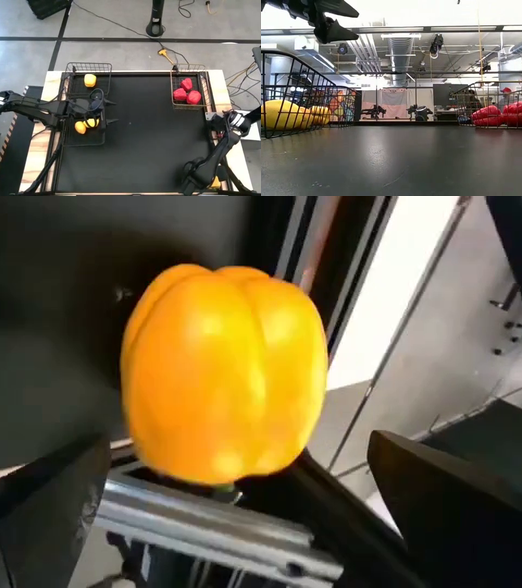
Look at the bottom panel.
The pepper at column 222, row 374 sits 11 cm from the camera.
Lining my fingers up with the pepper at column 222, row 374 takes a sideways move of 1 cm to the left.
